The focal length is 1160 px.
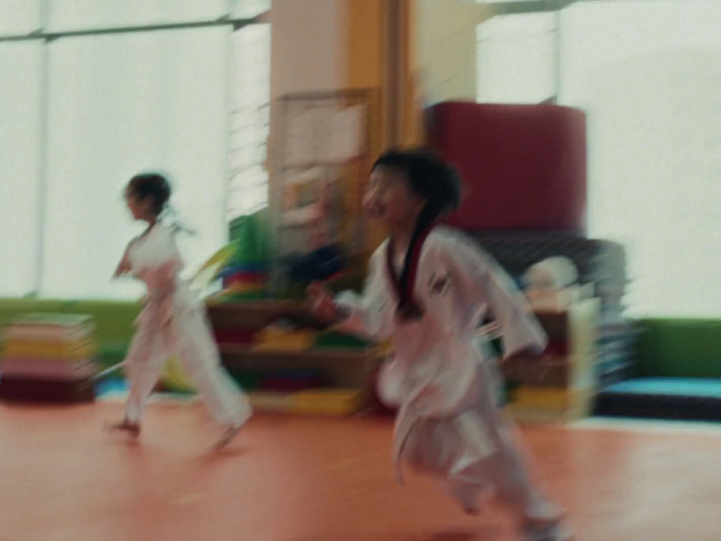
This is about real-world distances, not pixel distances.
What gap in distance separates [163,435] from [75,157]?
14.1ft

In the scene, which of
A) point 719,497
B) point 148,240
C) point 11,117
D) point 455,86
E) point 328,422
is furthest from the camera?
point 11,117

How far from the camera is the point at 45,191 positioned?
9743mm

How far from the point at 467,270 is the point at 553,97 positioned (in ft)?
17.5

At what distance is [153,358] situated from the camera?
5.69 m

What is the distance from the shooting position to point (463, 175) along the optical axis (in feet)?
25.1

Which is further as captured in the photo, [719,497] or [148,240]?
[148,240]

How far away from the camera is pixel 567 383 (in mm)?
6836

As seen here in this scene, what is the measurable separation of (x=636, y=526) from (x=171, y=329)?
8.78 feet

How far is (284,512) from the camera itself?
3.89 metres

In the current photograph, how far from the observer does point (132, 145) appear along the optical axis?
9.43 metres

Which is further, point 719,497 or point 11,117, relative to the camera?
point 11,117

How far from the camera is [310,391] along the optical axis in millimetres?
7225

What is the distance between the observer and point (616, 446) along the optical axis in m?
5.83

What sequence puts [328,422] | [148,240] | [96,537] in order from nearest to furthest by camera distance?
1. [96,537]
2. [148,240]
3. [328,422]

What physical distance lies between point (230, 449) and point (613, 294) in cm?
332

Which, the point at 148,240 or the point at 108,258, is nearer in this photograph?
the point at 148,240

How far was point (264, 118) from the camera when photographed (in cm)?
832

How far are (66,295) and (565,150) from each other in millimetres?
4376

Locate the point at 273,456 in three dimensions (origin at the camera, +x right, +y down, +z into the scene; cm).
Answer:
(-40, 85, 531)

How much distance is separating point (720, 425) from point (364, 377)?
212 centimetres

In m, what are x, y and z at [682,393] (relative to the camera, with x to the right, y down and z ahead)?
(1.94, 0.74, 7.01)

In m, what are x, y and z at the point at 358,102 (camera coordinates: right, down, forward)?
(-0.02, -1.10, 7.59)
